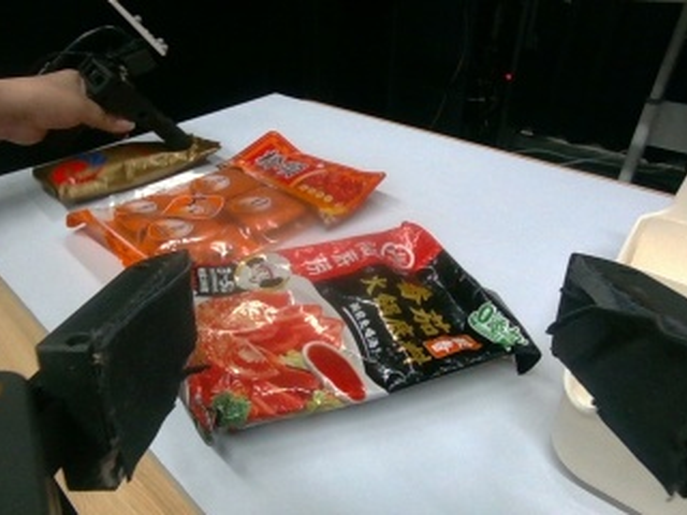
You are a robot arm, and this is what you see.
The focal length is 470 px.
I want to know how far point (x=531, y=97) is from the camera. [cm] -> around 219.6 centimeters
Let me know the depth of point (x=497, y=200). [cm] -> around 47.3 centimeters
Between point (x=531, y=97) and point (x=226, y=368), what's the distance, in cm? -> around 230.3 centimeters
Point (x=615, y=89) is how far from the camera, in cm? -> around 197.9 centimeters
Estimate the camera's range to point (x=466, y=239). [cm] -> around 41.4 centimeters
Find the depth of point (x=194, y=462). [cm] -> around 24.0 centimeters
